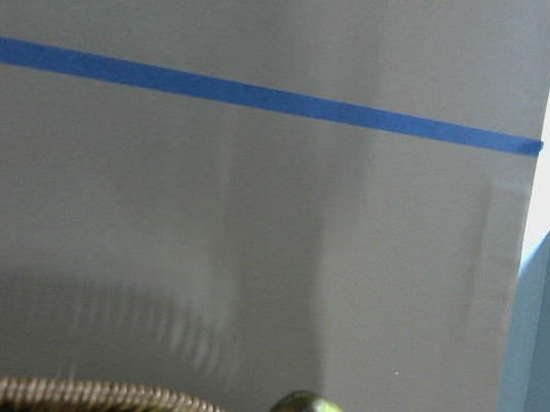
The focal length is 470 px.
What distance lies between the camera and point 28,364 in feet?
0.659

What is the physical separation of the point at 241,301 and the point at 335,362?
0.218ft

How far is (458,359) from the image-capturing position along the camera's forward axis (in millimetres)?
285

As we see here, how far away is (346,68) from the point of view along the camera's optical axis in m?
0.237

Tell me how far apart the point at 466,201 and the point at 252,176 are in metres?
0.131

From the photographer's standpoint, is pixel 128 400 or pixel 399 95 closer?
pixel 128 400

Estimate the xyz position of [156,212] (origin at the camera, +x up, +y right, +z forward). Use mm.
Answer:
(-3, -54, 213)

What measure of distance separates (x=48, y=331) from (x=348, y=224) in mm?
152

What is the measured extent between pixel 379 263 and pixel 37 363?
17.4cm

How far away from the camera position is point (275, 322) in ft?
0.786

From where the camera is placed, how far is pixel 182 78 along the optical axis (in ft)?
0.691

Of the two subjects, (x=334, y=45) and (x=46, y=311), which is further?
(x=334, y=45)

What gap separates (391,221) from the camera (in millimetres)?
257

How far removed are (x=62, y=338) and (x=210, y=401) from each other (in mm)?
77

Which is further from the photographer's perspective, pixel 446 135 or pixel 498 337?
pixel 498 337

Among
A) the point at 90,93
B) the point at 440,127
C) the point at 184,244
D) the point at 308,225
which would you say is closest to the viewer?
the point at 90,93

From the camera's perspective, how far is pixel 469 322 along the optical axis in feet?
0.933

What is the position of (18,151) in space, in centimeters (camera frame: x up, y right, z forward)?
(2.2, -10.5, 19.1)

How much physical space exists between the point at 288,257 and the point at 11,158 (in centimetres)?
13.2

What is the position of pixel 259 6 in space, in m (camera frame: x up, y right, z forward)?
(0.092, -0.007, 0.218)

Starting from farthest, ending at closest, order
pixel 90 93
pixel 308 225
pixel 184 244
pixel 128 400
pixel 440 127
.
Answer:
pixel 440 127
pixel 308 225
pixel 184 244
pixel 90 93
pixel 128 400

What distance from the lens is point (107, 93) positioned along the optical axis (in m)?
0.200

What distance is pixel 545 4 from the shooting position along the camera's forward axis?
10.88 inches
